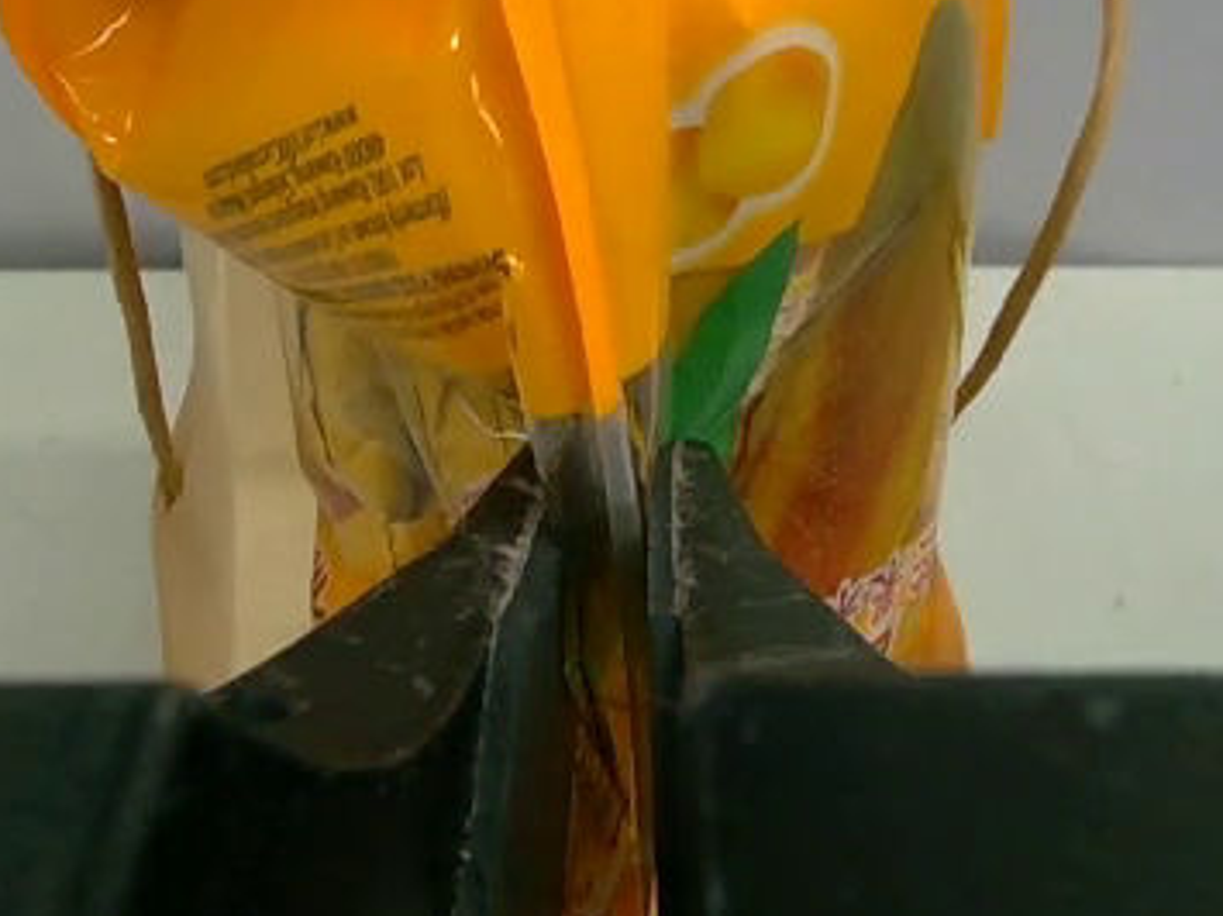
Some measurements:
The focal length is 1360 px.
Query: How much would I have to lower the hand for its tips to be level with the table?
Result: approx. 37.8 cm
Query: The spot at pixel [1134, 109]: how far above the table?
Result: approx. 10.9 cm
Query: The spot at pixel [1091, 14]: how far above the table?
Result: approx. 16.4 cm
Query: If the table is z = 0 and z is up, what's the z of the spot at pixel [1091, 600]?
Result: approx. 0.0 cm
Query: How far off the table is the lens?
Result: approx. 51.0 cm
